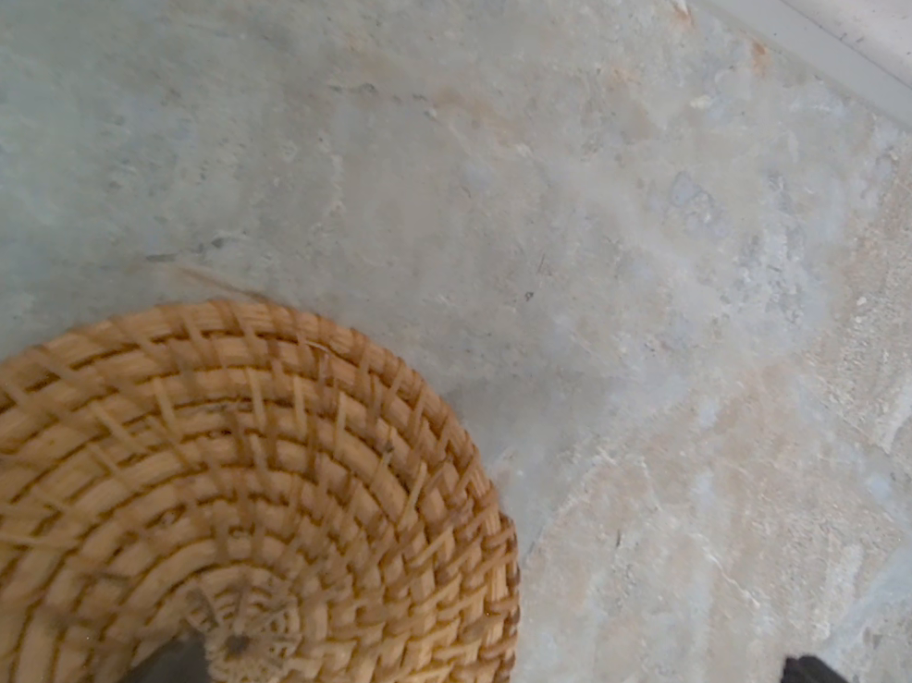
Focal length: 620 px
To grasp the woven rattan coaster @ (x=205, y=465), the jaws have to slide left.
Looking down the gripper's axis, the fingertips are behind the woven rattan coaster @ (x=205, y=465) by 2 centimetres.
